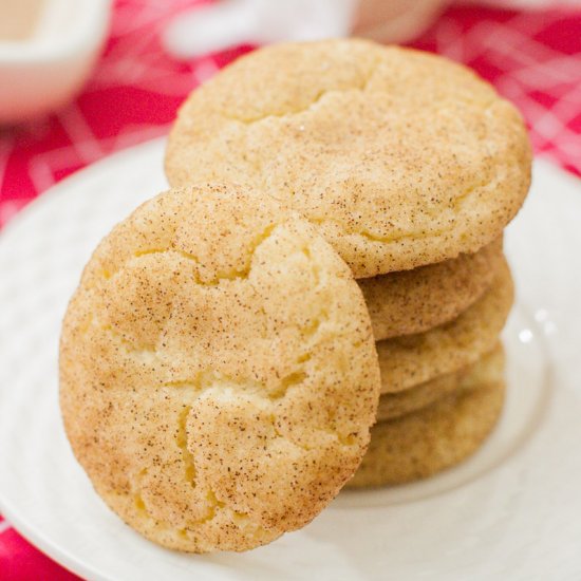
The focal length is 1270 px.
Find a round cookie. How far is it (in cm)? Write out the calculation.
Pixel: (216, 370)
Edges: (206, 186), (225, 547)
Size in the image = sqrt((225 - 206)**2 + (547 - 186)**2) = 361 px
Actual size ~ 7.8 cm
Distance = focal length * actual size / size in the image = 1270 * 7.8 / 361 = 27.4 cm
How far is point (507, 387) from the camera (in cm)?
36.3
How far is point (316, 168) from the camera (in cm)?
29.9
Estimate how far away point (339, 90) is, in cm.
32.8
